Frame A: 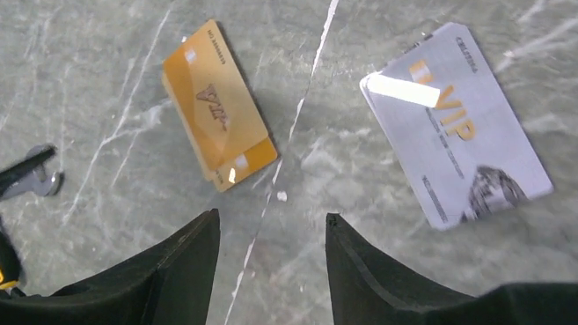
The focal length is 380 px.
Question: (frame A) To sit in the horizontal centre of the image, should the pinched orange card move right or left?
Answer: right

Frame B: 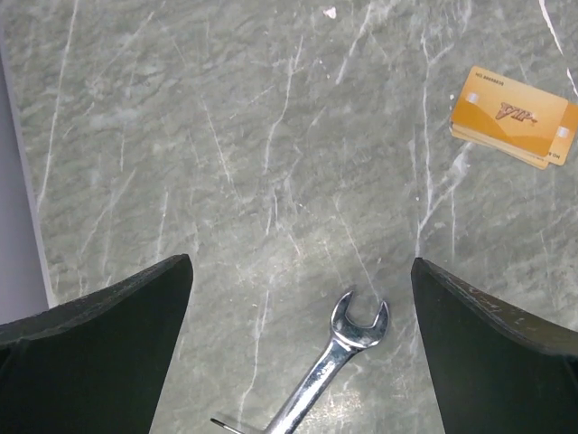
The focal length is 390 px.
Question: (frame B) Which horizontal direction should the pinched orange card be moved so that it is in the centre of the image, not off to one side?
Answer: left

